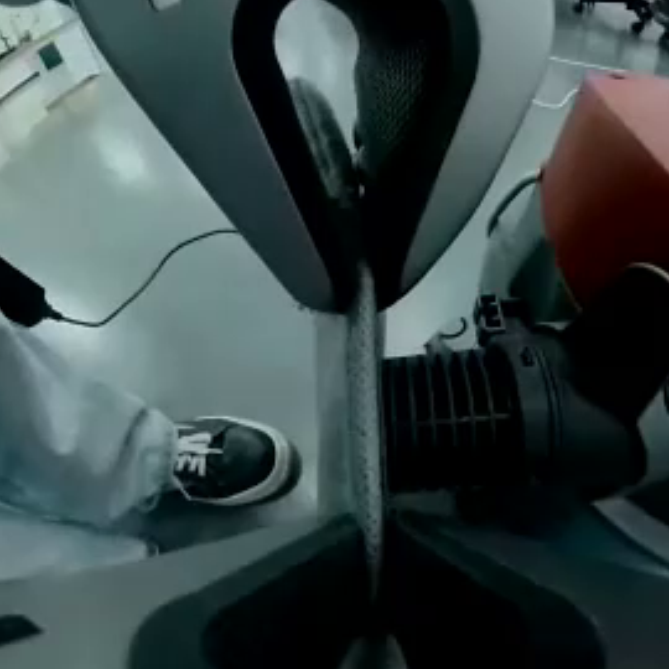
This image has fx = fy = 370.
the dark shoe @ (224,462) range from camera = 17 inches
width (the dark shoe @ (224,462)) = 4 inches
